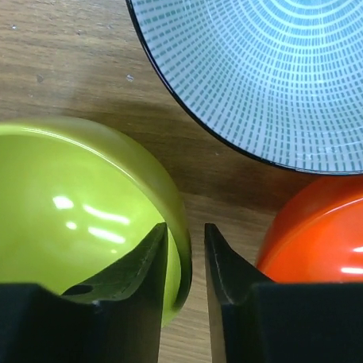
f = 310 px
Depth to the pale teal bowl at x=299, y=69, please.
A. 3 cm
B. 1 cm
C. 6 cm
D. 11 cm
D
How far across, left or right, is the pale teal bowl at x=299, y=69 from the jaws?
A. 4 cm right
B. 4 cm left
A
